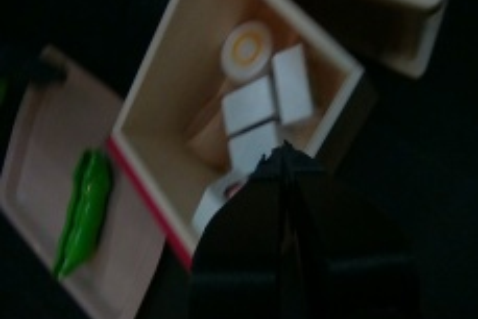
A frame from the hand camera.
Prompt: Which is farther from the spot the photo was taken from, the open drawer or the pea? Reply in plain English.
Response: The pea is the farther one.

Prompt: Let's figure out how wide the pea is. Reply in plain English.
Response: Best guess: 3.2 centimetres.

